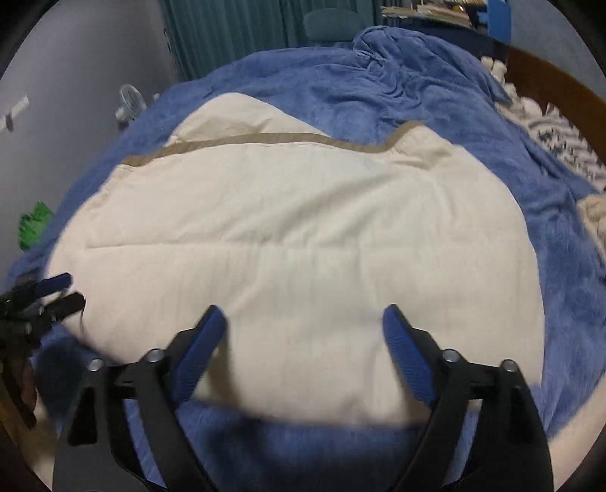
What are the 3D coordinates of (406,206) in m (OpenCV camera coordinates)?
(0.075, -0.031, 0.158)

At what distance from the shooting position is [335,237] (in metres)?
0.14

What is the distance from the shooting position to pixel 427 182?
180 mm

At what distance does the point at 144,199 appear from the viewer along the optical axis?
0.19 metres

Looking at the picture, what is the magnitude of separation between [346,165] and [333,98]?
434 mm

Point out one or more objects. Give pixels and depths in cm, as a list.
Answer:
- cream garment (295,242): 14.0 cm
- blue bed (474,125): 31.2 cm

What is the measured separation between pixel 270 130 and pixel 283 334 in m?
0.25

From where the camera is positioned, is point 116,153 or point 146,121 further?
point 146,121

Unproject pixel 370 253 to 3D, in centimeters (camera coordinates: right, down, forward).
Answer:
(3.9, 0.3, 13.4)

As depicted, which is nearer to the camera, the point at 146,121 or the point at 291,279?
the point at 291,279

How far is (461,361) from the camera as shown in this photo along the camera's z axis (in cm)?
6.3

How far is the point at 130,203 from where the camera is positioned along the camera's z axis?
0.20 m

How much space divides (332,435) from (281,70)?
95.3 cm

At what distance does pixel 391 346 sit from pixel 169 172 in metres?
0.26

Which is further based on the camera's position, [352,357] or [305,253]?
[305,253]

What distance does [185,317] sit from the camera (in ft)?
0.37

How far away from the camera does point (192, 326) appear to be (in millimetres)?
112

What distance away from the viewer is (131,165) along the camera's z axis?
302 mm
